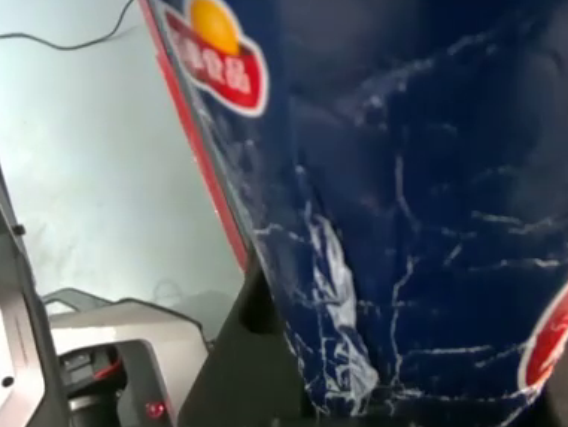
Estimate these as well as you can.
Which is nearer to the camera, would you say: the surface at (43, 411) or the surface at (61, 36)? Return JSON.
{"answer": "surface at (43, 411)"}
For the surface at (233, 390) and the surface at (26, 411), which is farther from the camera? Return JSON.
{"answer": "surface at (26, 411)"}
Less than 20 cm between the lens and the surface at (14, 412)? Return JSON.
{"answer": false}
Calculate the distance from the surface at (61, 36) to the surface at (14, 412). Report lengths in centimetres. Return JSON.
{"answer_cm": 139.2}
